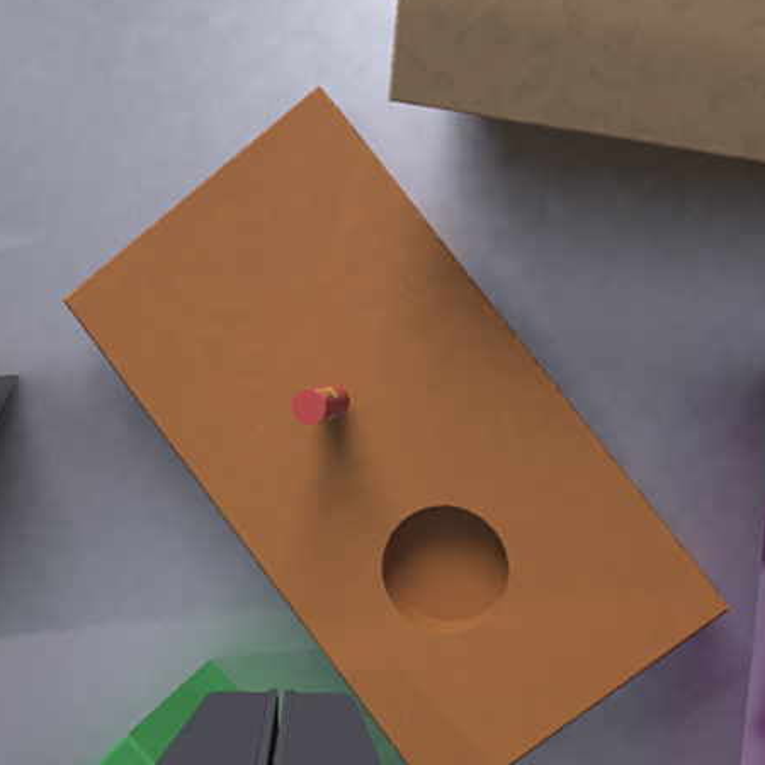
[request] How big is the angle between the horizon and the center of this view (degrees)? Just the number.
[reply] 81
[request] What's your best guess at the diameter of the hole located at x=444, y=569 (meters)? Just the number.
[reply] 0.02
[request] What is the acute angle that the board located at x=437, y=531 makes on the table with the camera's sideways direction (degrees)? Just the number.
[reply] 52
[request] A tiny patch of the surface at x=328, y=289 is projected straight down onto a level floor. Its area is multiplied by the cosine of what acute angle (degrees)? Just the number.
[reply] 0
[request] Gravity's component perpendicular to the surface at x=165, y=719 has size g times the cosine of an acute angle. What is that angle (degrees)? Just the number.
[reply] 90
